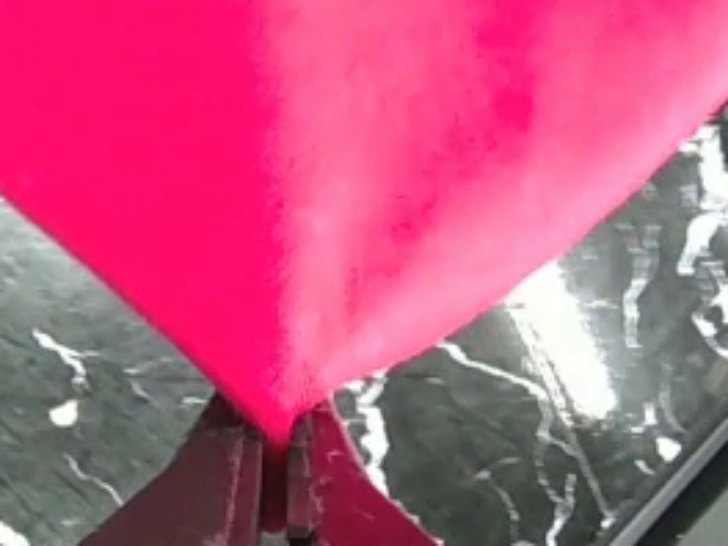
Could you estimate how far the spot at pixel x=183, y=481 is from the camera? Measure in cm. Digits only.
11

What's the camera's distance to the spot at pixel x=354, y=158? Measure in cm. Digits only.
15

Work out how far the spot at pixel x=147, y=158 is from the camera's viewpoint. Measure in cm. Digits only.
14

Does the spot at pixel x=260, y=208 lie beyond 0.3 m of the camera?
No.

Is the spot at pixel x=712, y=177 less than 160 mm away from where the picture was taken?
No.

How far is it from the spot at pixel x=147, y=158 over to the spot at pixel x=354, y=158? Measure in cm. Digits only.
3

